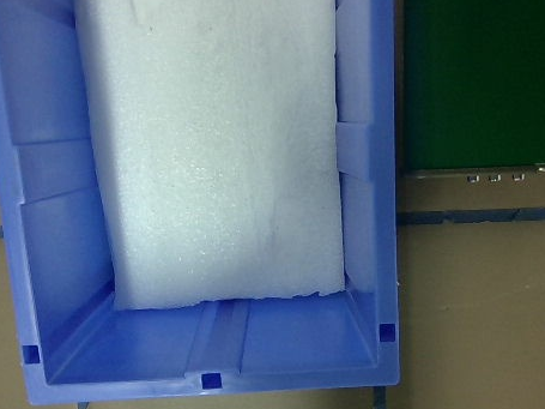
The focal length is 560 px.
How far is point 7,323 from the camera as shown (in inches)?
17.35

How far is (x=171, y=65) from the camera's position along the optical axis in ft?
1.248

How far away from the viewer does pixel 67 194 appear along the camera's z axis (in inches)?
13.85

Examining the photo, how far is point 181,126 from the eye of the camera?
1.269ft

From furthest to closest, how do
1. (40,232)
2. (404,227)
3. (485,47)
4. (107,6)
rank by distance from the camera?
(404,227), (107,6), (485,47), (40,232)

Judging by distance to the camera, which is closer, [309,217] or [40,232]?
[40,232]

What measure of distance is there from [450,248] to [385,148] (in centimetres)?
17.2

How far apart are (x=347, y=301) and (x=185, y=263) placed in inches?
4.70

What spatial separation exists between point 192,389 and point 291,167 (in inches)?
6.50

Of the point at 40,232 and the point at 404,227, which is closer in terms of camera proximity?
the point at 40,232

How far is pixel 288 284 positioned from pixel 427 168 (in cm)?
12.8

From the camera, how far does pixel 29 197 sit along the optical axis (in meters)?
0.308

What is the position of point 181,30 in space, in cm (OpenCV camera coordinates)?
(-6.0, -11.5, 37.7)

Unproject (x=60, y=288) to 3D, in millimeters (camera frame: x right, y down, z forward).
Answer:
(-128, 51, 333)

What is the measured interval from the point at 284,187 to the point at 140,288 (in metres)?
0.127

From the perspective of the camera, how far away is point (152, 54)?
0.379 metres

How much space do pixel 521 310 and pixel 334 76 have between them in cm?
23.8

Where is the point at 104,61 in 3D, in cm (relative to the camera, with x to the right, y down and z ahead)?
(-11.2, -9.5, 37.9)

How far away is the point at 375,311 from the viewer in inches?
11.86

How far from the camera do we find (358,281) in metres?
0.350

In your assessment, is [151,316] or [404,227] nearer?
[151,316]

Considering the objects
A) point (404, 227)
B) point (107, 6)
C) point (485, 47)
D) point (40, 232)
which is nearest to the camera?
point (40, 232)

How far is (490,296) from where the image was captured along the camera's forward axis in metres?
0.436
